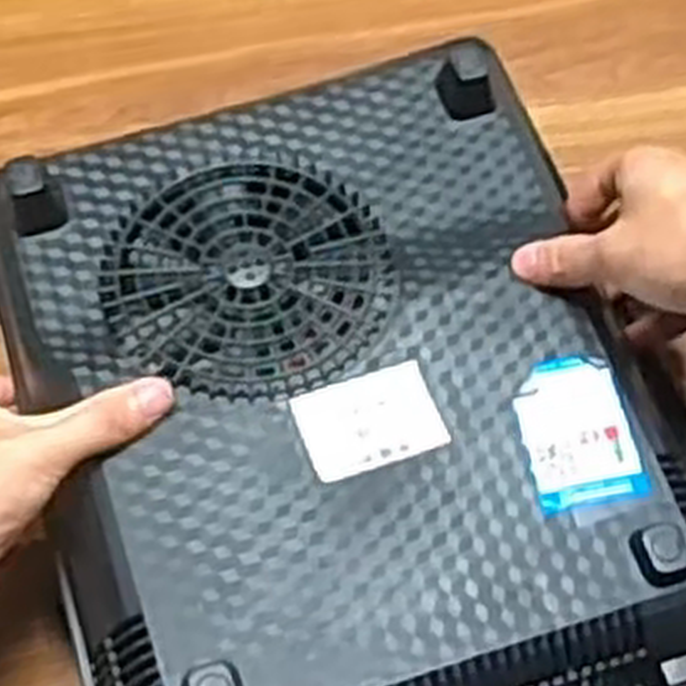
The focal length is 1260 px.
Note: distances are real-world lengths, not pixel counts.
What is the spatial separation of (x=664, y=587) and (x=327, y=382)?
161 millimetres

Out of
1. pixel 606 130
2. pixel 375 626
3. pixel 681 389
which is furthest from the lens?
pixel 606 130

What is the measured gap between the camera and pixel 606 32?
0.689m

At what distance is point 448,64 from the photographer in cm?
60.4

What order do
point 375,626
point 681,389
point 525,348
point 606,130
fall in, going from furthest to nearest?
point 606,130 > point 681,389 > point 525,348 > point 375,626

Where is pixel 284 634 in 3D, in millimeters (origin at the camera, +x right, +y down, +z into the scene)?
(-22, 109, 466)

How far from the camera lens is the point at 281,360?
534mm

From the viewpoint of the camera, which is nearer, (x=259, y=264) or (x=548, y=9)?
(x=259, y=264)

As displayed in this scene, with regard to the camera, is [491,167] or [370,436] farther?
[491,167]

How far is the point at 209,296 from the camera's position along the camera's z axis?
1.804ft

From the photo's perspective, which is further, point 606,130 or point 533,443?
point 606,130

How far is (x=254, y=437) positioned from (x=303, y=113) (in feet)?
0.582

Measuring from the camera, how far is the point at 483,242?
0.567m

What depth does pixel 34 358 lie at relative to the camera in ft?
1.820

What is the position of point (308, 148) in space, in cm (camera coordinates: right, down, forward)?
(-1.5, -8.9, 59.9)

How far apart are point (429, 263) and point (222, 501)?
144mm

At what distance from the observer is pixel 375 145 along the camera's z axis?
23.70 inches

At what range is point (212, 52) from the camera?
0.697 meters

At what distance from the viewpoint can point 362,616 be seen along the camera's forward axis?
472 millimetres

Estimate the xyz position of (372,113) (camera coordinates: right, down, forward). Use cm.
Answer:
(1.5, -10.7, 61.2)

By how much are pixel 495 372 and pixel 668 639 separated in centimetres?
13.0

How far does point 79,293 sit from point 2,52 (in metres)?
0.201

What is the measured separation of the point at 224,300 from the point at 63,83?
20.6cm
